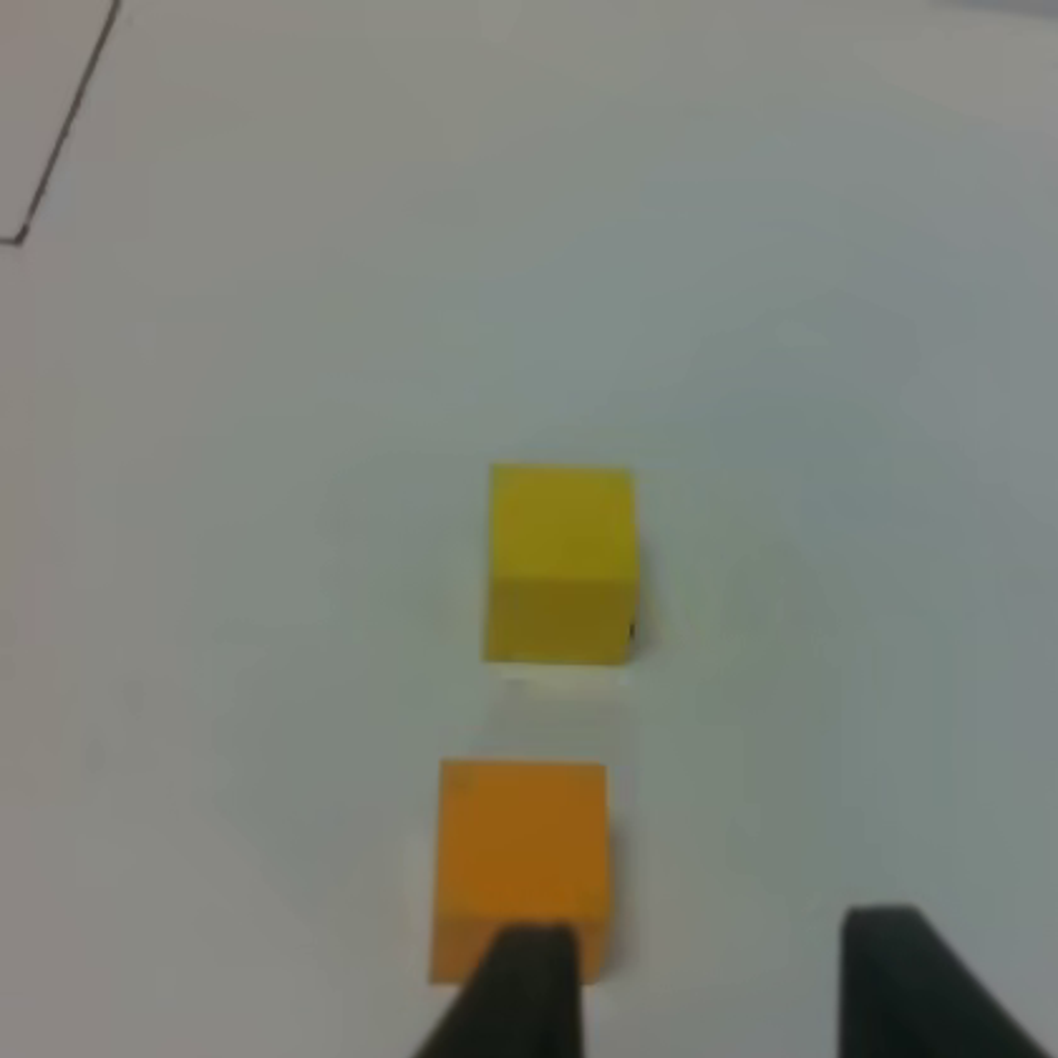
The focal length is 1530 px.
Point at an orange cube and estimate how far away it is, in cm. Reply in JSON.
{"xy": [520, 865], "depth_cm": 35.2}
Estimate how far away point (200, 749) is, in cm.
39.7
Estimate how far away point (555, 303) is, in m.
0.525
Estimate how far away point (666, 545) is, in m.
0.466
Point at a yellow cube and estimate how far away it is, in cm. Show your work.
Location: (560, 563)
Opposite edges: (559, 664), (567, 468)
Size in the image = √((567 - 559)² + (664 - 468)²) = 196 px
Real size ≈ 5.5 cm
Distance = focal length · real size / size in the image = 1530 · 5.5 / 196 = 42.9 cm
